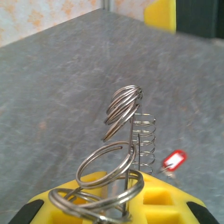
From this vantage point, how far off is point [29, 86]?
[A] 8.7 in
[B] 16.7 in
B
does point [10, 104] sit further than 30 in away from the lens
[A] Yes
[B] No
B
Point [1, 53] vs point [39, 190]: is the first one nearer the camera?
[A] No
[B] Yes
A
